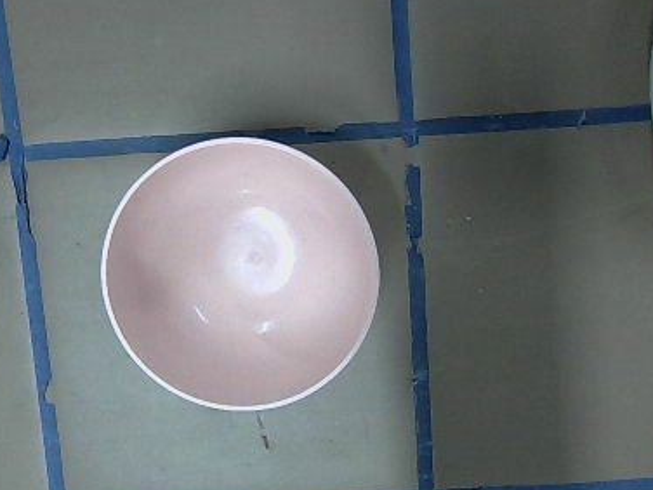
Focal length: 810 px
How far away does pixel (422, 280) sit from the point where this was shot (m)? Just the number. 0.503
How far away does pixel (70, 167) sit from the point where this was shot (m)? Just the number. 0.497
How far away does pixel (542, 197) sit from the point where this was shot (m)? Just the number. 0.493
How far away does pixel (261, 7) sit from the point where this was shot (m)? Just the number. 0.481
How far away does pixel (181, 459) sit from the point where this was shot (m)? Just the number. 0.523
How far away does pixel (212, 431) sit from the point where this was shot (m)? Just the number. 0.520
